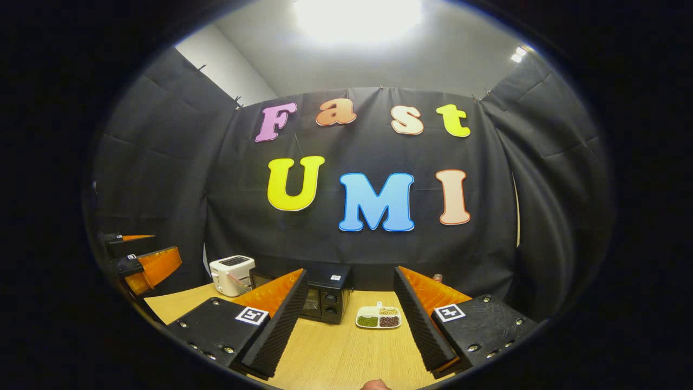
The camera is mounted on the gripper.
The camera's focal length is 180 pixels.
Taking pixel column 426, row 319 as the reference, pixel column 428, row 244 is farther away by 61.4 cm.
The nearer to the camera, of pixel column 386, row 238 and pixel column 346, row 299, is pixel column 346, row 299.
Pixel column 293, row 146 and pixel column 417, row 194 differ in depth, and the closer of them is pixel column 417, row 194.
Measured from the camera, pixel column 360, row 266 is 70.1 cm away.
A straight line from pixel column 293, row 146 to pixel column 426, row 319 would be 96.5 cm long.
The distance separating pixel column 417, row 194 and pixel column 360, row 266 is roughly 43.8 cm.
